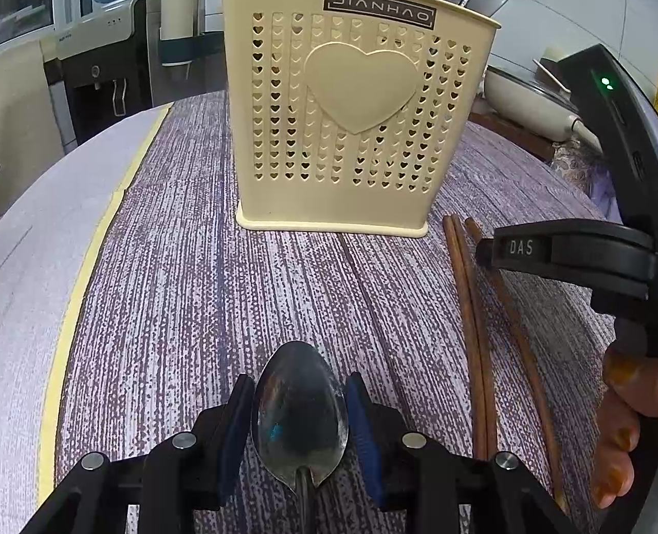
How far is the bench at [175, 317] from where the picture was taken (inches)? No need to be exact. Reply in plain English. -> Close to 6in.
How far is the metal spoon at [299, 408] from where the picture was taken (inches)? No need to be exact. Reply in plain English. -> Close to 4in.
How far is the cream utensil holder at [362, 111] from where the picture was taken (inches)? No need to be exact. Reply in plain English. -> Close to 6in.
